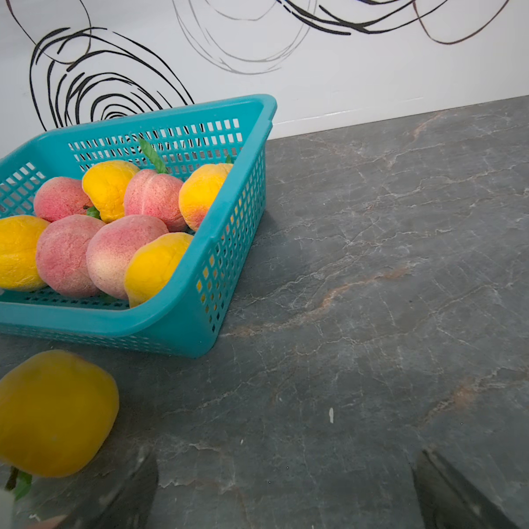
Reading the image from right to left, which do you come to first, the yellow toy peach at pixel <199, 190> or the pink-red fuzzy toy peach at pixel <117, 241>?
the yellow toy peach
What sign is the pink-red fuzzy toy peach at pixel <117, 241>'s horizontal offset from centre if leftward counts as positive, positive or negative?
positive
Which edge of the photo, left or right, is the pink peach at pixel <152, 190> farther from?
right
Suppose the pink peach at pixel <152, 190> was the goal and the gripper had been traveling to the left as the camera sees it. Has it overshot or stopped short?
stopped short
